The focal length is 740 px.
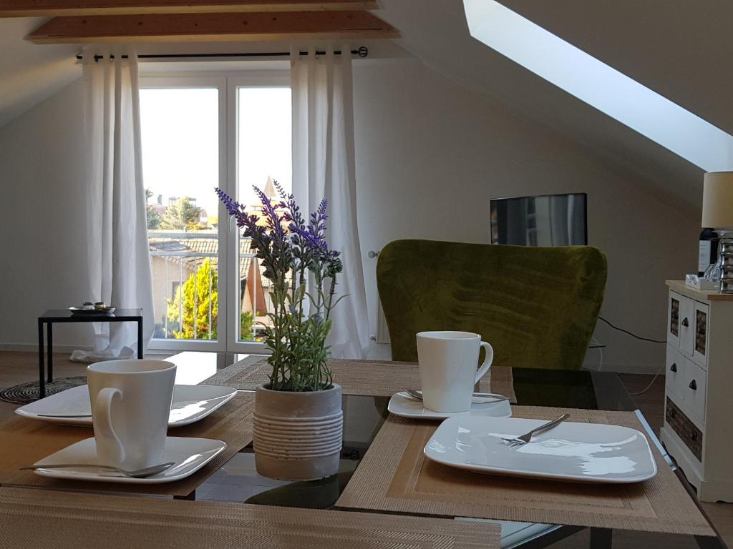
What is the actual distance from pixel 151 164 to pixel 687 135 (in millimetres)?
3732

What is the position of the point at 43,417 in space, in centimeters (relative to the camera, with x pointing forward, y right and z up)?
(102, -45, -20)

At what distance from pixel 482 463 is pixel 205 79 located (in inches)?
199

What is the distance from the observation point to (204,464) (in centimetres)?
82

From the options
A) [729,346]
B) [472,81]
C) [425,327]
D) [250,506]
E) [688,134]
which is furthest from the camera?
[472,81]

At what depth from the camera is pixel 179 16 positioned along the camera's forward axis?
477 centimetres

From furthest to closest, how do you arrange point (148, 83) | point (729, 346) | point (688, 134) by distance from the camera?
1. point (148, 83)
2. point (688, 134)
3. point (729, 346)

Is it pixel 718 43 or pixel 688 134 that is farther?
pixel 688 134

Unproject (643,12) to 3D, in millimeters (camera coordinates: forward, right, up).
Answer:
(2229, 831, 786)

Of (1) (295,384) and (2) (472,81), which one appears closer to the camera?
(1) (295,384)

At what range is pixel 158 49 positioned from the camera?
522 centimetres

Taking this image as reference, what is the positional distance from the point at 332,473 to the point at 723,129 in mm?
2566

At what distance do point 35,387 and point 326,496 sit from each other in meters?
4.05

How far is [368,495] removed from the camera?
77 cm

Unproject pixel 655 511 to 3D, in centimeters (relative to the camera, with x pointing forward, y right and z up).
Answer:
(74, 29, -24)

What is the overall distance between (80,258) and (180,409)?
490cm

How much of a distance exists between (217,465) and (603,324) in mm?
4621

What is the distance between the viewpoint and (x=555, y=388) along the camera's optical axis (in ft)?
4.43

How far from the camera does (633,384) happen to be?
468cm

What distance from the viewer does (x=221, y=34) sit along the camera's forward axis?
469cm

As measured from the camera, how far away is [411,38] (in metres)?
4.38

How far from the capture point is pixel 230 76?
541 centimetres

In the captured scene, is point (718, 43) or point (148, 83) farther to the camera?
point (148, 83)
